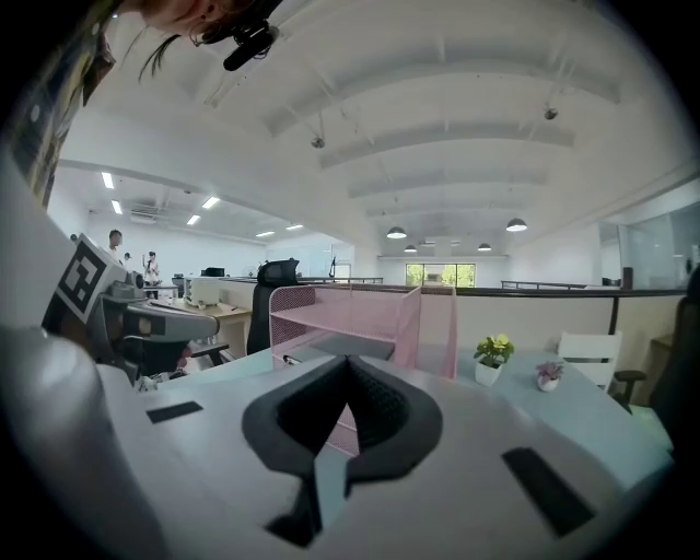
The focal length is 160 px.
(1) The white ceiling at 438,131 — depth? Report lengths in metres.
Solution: Its depth is about 2.167 metres.
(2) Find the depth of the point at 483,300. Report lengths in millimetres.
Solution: About 572 millimetres from the camera.
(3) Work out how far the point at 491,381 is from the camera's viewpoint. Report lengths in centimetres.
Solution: The camera is 32.4 centimetres from the point at 491,381.
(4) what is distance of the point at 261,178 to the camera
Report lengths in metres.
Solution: Depth: 2.330 metres.
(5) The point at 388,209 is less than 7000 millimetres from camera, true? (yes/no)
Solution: Yes
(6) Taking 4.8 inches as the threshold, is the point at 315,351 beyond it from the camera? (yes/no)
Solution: Yes
